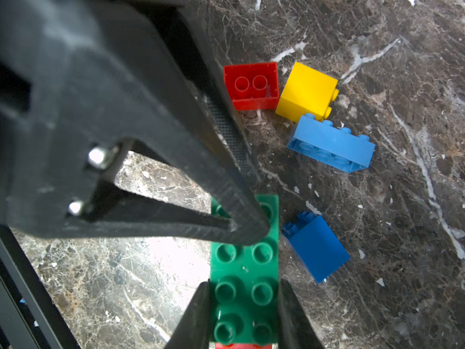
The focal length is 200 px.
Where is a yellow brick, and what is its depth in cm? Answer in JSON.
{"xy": [305, 90], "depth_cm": 16.3}
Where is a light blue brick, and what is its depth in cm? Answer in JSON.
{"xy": [331, 145], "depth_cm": 15.8}
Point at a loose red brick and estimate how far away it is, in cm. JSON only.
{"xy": [253, 86], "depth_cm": 17.4}
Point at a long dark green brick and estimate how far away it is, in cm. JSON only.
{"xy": [245, 272], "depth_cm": 8.9}
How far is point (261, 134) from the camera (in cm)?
19.3
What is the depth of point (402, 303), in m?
0.177
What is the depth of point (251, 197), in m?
0.073
